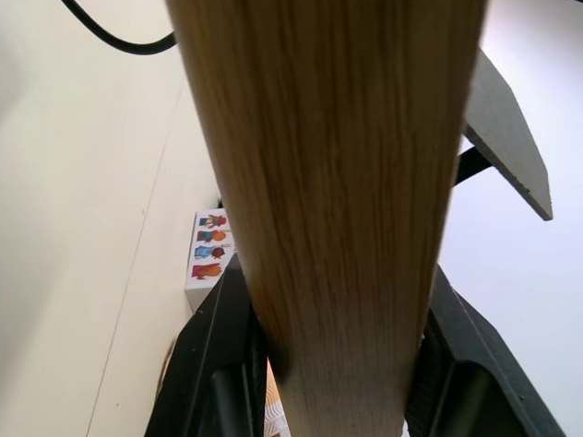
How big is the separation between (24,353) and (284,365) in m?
0.186

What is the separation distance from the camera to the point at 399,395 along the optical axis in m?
0.069

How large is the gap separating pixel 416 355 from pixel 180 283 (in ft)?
1.360

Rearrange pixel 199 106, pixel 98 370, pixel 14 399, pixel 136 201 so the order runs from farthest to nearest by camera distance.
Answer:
pixel 136 201, pixel 98 370, pixel 14 399, pixel 199 106

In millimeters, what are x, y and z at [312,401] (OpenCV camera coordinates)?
(4, 36, 70)

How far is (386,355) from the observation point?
0.062m

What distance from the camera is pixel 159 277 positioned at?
0.377 metres

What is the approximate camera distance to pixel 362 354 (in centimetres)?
6.1

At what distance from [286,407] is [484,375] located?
0.132 ft

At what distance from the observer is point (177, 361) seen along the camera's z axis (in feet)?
0.193

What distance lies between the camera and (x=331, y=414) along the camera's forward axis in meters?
0.073

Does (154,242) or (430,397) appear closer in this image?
(430,397)

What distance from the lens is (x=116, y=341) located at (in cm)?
27.7

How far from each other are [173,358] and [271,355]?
0.018 m

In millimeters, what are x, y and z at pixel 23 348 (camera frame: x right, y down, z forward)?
(-138, 67, 184)

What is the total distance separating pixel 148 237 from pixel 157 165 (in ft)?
0.315

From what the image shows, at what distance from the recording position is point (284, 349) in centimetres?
6.3

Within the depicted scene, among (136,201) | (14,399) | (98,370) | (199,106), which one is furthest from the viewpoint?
(136,201)

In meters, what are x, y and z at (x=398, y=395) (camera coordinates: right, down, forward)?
(0.020, 0.034, 0.069)

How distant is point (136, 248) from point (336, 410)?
0.305 m

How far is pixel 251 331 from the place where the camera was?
6.2 centimetres

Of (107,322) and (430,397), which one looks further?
(107,322)
